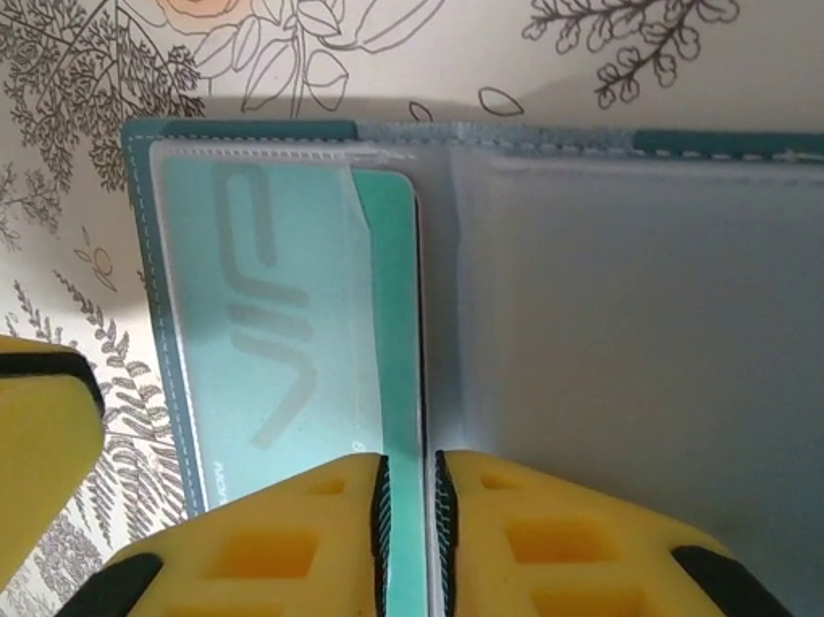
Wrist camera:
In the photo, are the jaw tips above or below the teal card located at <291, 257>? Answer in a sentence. The jaw tips appear below the teal card located at <291, 257> in the photo.
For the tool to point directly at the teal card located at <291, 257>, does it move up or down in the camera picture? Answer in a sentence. To point straight at the teal card located at <291, 257>, the robot's hand shifts in its camera picture up.
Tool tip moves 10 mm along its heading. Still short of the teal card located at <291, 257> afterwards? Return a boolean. true
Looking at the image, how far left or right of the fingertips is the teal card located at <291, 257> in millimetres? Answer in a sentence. I need to move sideways to line up with the teal card located at <291, 257>, and the move is 20 mm left.
